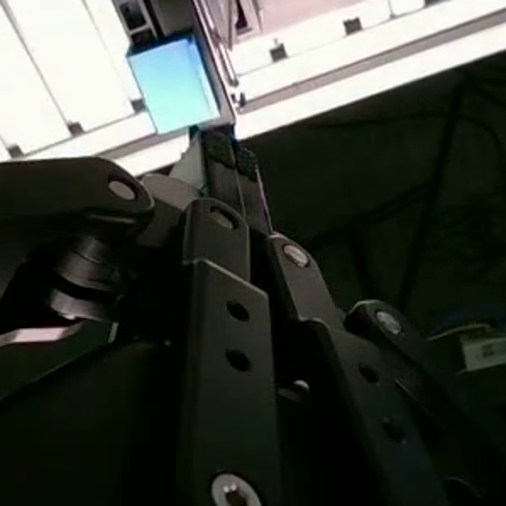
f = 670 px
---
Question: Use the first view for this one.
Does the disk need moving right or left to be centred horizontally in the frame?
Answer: Right.

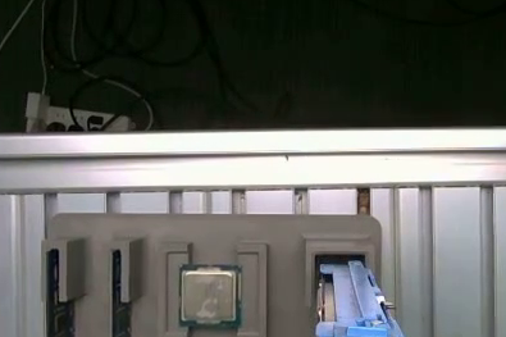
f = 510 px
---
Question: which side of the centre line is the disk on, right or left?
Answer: Right.

